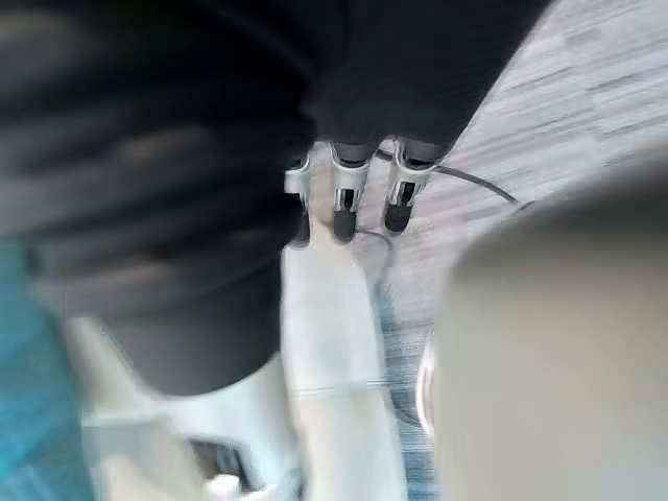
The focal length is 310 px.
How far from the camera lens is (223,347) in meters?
0.08

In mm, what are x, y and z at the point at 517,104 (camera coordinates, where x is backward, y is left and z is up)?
(-624, -378, 317)

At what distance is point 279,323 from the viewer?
8.6 centimetres

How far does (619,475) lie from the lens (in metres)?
0.11

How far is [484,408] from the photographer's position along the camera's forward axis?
0.15 meters

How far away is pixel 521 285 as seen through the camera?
0.14 m

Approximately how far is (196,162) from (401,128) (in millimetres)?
49

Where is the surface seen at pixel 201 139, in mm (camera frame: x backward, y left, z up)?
(-40, 16, 16)

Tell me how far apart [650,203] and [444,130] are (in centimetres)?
11.4

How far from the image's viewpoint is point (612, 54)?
1.872 feet

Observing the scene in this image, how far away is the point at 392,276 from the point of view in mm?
651

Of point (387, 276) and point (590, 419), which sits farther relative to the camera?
point (387, 276)

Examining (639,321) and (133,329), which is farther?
(639,321)

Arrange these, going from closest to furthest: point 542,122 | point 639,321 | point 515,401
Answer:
point 639,321 < point 515,401 < point 542,122

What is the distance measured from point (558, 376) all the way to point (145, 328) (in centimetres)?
15.0

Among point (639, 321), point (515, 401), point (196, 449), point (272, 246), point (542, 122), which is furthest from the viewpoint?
point (542, 122)

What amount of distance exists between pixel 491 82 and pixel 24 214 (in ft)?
0.31

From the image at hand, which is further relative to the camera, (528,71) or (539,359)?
(528,71)

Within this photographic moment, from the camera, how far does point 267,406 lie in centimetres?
8.9

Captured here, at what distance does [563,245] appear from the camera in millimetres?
139

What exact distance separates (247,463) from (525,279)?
0.14 metres

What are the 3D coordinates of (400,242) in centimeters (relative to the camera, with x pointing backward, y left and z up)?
(-66.1, -15.5, 4.6)
